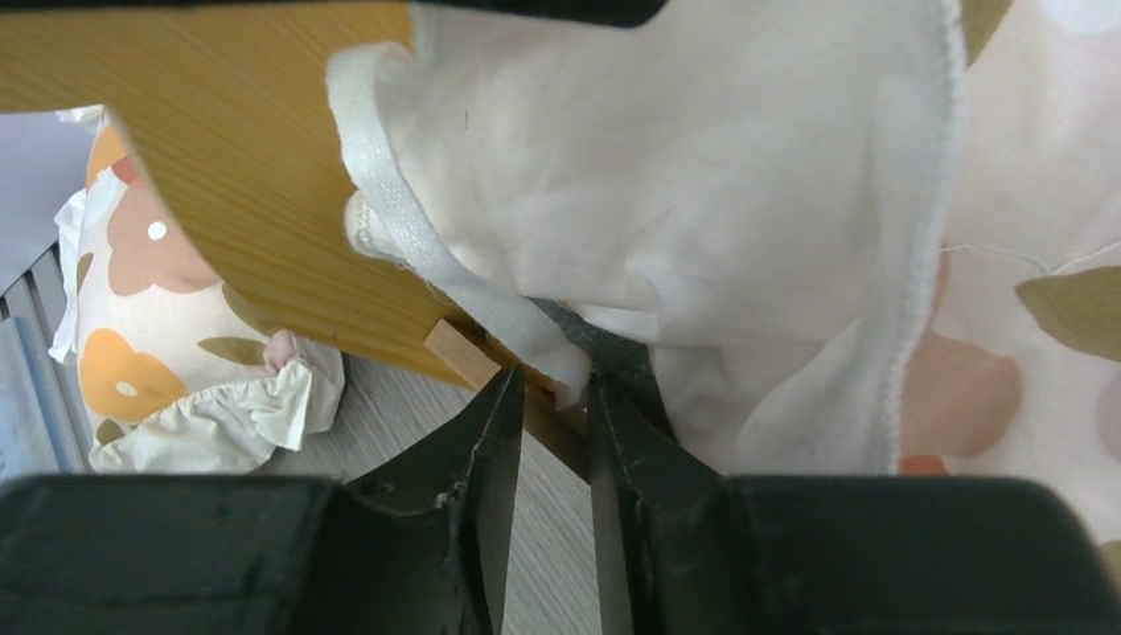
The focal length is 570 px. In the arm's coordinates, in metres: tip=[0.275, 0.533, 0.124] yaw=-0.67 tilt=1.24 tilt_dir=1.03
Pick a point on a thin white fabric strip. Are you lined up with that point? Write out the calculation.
Thin white fabric strip: at (500, 310)
Spot straight below the gripper: (563, 391)
Error right in the picture ~ 0.004 m
Error up in the picture ~ 0.007 m
Picture right, in the arm's axes = (cos(yaw), sin(yaw)) = (cos(-0.67), sin(-0.67)) = (0.784, -0.621)
Picture up, in the arm's axes = (-sin(yaw), cos(yaw)) = (0.621, 0.784)
Move = error right * picture right + error up * picture up = 0.004 * (0.784, -0.621) + 0.007 * (0.621, 0.784) = (0.007, 0.003) m
Target = tip + move = (0.275, 0.533) + (0.007, 0.003) = (0.282, 0.536) m
Length of the move = sqrt(0.007**2 + 0.003**2) = 0.008 m
Lined up (within 0.02 m)? 0.008 < 0.02, so yes
